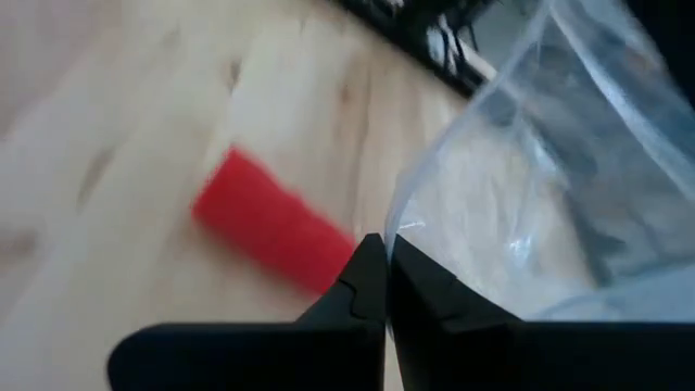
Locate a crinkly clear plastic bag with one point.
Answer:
(543,186)

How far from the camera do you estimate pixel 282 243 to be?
0.668 feet

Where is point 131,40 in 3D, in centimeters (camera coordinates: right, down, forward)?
(-14.9, -10.6, 24.4)

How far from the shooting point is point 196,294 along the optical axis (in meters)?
0.193

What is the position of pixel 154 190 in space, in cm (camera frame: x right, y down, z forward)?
(-11.2, -0.2, 20.6)

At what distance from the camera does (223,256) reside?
211mm

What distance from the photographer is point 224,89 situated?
27.2cm

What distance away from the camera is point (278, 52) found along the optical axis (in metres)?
0.331

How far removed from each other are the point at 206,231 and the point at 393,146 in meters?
0.218

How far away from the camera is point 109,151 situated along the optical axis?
0.659ft

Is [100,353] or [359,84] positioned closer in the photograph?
[100,353]

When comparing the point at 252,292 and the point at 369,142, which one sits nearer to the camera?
the point at 252,292

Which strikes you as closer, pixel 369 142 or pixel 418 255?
pixel 418 255

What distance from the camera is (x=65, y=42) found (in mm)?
216

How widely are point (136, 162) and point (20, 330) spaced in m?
0.098

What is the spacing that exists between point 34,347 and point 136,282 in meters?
0.044

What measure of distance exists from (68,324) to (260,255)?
0.300 feet

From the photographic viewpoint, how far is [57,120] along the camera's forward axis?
0.632ft
